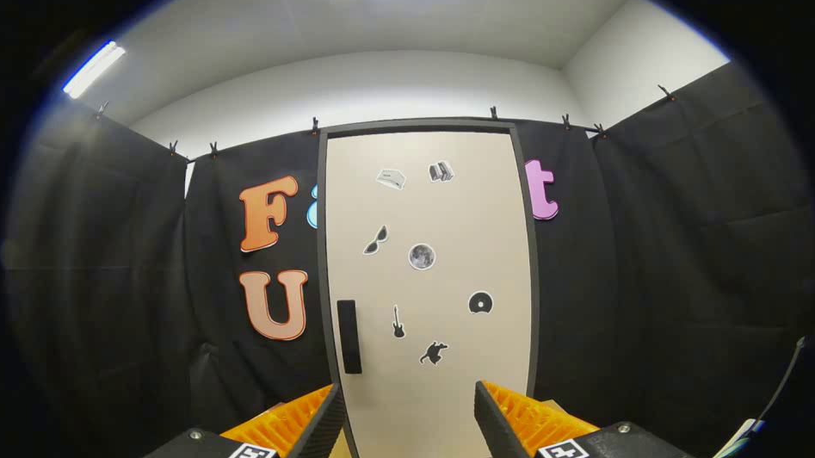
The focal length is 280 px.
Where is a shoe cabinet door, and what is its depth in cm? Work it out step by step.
Position in the image: (429, 293)
Edge pixels: (328, 296), (537, 292)
Apparent span = sqrt((537 - 328)^2 + (296 - 292)^2) = 209 px
Physical span: about 37.9 cm
Distance = focal length * physical span / apparent span = 280 * 37.9 / 209 = 50.8 cm
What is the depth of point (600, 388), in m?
0.98
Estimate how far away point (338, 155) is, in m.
0.48
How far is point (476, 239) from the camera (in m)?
0.48
